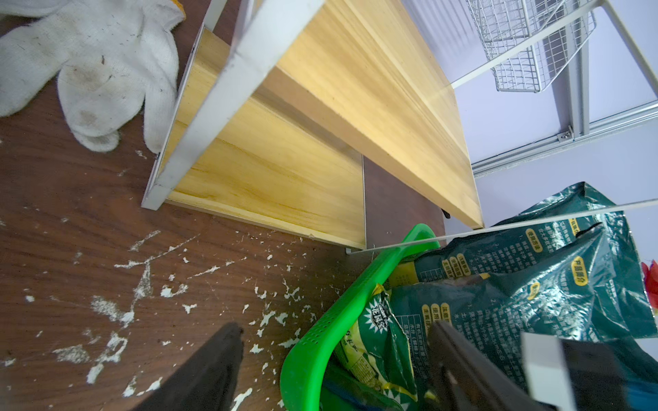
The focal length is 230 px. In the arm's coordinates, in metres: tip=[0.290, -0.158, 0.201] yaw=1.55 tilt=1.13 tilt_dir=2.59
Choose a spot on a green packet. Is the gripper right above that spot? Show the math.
Green packet: at (373, 353)
Where the gripper would land: (183, 323)
Error right in the picture ≈ 0.150 m
Error up in the picture ≈ -0.028 m
Picture right, in the arm's axes = (cos(yaw), sin(yaw)) = (cos(1.55), sin(1.55)) = (0.021, 1.000)
Picture up, in the arm's axes = (-sin(yaw), cos(yaw)) = (-1.000, 0.021)
Move = error right · picture right + error up · picture up = 0.150 · (0.021, 1.000) + (-0.028) · (-1.000, 0.021) = (0.031, 0.149) m
Goal = tip + move = (0.290, -0.158) + (0.031, 0.149) = (0.321, -0.009) m
Distance to move = √(0.031² + 0.149²) = 0.152 m
Lined up (within 0.02 m)? 0.152 ≥ 0.02, so no
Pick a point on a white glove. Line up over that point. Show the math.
White glove: at (104, 40)
Where the gripper would land: (183, 323)
Error right in the picture ≈ -0.122 m
Error up in the picture ≈ 0.216 m
Picture right, in the arm's axes = (cos(yaw), sin(yaw)) = (cos(1.55), sin(1.55)) = (0.021, 1.000)
Picture up, in the arm's axes = (-sin(yaw), cos(yaw)) = (-1.000, 0.021)
Move = error right · picture right + error up · picture up = -0.122 · (0.021, 1.000) + 0.216 · (-1.000, 0.021) = (-0.219, -0.117) m
Goal = tip + move = (0.290, -0.158) + (-0.219, -0.117) = (0.071, -0.275) m
Distance to move = √((-0.219)² + (-0.117)²) = 0.248 m
Lined up to begin with (within 0.02 m)? 0.248 ≥ 0.02, so no
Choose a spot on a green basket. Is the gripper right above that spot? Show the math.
Green basket: at (305, 364)
Where the gripper would land: (183, 323)
Error right in the picture ≈ 0.077 m
Error up in the picture ≈ -0.030 m
Picture right, in the arm's axes = (cos(yaw), sin(yaw)) = (cos(1.55), sin(1.55)) = (0.021, 1.000)
Picture up, in the arm's axes = (-sin(yaw), cos(yaw)) = (-1.000, 0.021)
Move = error right · picture right + error up · picture up = 0.077 · (0.021, 1.000) + (-0.030) · (-1.000, 0.021) = (0.032, 0.076) m
Goal = tip + move = (0.290, -0.158) + (0.032, 0.076) = (0.322, -0.082) m
Distance to move = √(0.032² + 0.076²) = 0.082 m
Lined up (within 0.02 m)? 0.082 ≥ 0.02, so no
